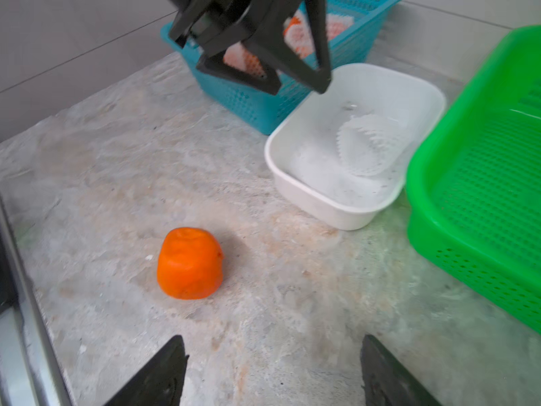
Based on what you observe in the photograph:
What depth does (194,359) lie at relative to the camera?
0.762ft

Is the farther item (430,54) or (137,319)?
(430,54)

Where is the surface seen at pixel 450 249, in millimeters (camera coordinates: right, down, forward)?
(172, 42, 215)

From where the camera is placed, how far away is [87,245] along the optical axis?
31.8cm

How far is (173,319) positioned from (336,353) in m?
0.182

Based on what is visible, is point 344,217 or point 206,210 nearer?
point 344,217

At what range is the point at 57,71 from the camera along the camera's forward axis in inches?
19.60

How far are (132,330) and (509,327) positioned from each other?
401 mm

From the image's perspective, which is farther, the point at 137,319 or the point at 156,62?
the point at 156,62

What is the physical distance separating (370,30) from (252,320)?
0.446 m

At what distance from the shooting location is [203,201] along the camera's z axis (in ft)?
1.122

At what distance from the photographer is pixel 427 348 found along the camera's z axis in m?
0.221

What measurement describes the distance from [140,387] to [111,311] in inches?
10.33

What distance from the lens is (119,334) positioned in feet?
0.826

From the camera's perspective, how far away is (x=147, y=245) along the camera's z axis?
12.21 inches

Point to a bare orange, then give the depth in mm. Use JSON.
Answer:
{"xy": [189, 263], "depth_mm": 219}

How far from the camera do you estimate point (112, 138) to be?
1.421 ft

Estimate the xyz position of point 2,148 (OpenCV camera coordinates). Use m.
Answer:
(-0.526, -0.100, 0.449)
